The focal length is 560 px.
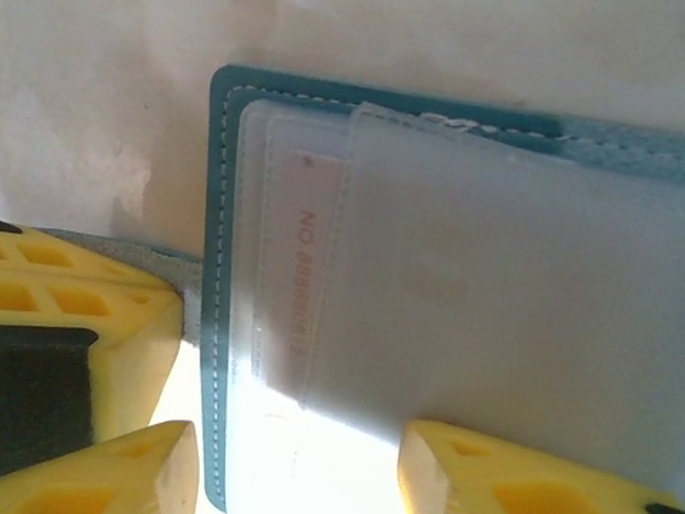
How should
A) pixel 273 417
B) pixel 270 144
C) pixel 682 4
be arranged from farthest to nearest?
pixel 273 417 > pixel 270 144 > pixel 682 4

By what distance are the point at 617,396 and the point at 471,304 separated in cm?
2.1

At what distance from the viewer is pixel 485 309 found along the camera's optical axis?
0.080m

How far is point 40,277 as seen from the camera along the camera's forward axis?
0.096m

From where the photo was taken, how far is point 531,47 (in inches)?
2.95

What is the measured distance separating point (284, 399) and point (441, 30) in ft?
0.225

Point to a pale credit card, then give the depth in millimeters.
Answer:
(303, 244), 92 millimeters

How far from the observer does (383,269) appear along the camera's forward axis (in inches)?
3.37

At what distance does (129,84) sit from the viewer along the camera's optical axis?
0.111 m

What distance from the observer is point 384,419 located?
95 millimetres

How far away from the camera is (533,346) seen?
78mm

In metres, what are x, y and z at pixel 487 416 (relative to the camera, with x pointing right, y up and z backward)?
(0.021, -0.023, -0.085)

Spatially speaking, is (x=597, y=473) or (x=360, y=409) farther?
(x=360, y=409)

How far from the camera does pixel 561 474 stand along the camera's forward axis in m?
0.074

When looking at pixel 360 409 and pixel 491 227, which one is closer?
pixel 491 227

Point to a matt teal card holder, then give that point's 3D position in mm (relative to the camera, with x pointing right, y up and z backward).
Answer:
(217,316), at (-25, -12, -110)

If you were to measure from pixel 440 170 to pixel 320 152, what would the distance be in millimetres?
19

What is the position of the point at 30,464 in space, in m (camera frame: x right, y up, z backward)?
(-0.048, -0.032, -0.083)

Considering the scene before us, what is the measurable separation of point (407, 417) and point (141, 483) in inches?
1.68
